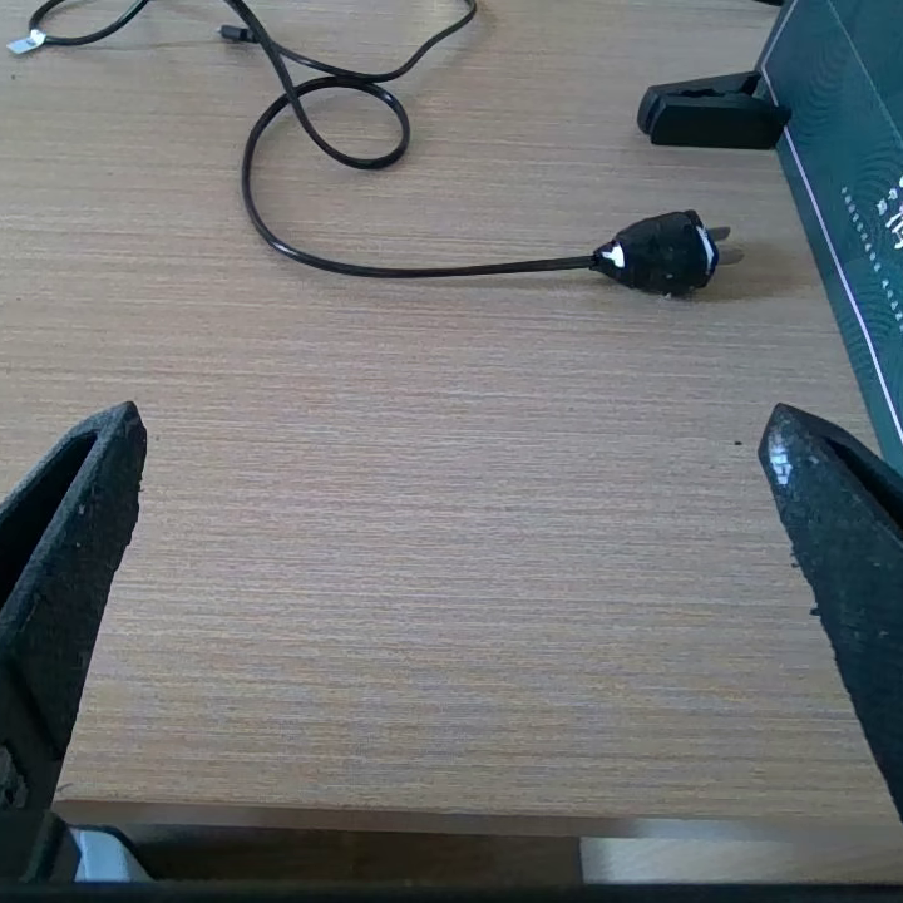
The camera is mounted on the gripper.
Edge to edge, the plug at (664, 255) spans thirty-six millimetres.
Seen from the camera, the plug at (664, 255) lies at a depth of three hundred forty-five millimetres.
